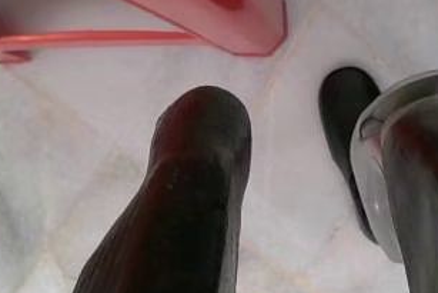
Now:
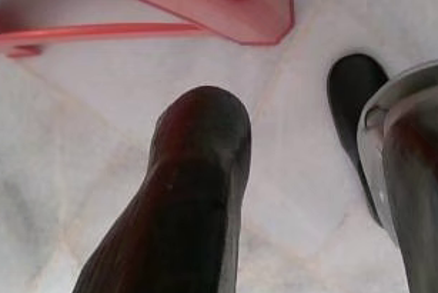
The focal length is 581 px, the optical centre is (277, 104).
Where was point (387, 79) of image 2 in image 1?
[379, 92]
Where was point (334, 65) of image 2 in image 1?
[326, 77]
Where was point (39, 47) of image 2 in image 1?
[29, 53]
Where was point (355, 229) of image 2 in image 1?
[346, 243]
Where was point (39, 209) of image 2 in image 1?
[24, 218]
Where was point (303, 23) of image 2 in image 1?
[296, 35]
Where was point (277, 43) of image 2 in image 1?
[270, 55]
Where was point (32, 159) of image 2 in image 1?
[18, 167]
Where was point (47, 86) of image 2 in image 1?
[37, 93]
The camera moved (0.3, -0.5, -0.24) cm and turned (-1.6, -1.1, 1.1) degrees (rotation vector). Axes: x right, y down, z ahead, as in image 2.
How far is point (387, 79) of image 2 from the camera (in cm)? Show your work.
In image 1: (379, 92)
Lens distortion: small
Corrected for the turn = (379, 92) rotated by (1.6, 1.1, -1.1) degrees = (390, 74)
Parallax in y = 74 - 79 = -5 px, too small to triangulate
Depth ≈ 61.5 cm
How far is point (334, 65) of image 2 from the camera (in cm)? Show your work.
In image 1: (326, 77)
Lens distortion: small
Corrected for the turn = (326, 77) rotated by (1.6, 1.1, -1.1) degrees = (337, 60)
Parallax in y = 60 - 65 = -5 px, too small to triangulate
Depth ≈ 62.4 cm
